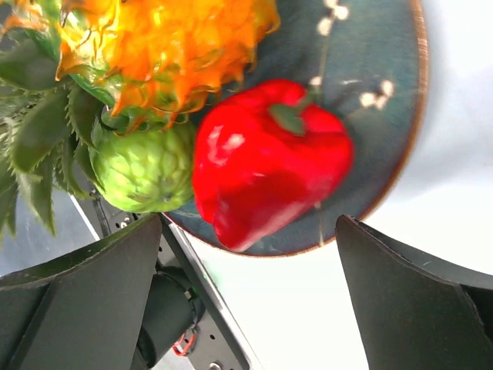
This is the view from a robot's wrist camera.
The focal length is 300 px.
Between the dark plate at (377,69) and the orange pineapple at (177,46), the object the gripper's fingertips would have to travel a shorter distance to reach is the orange pineapple.
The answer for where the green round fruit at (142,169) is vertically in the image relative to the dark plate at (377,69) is down.
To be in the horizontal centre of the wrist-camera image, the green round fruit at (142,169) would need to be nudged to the right.
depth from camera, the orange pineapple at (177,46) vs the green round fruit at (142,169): closer
